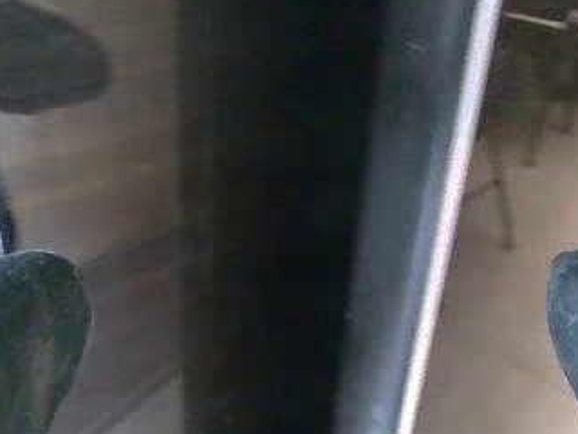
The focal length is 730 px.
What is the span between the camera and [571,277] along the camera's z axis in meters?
0.10

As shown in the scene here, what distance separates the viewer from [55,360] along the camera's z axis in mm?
89

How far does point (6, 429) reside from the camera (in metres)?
0.07

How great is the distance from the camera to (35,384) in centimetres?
8.2

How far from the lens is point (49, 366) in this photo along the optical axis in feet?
0.28
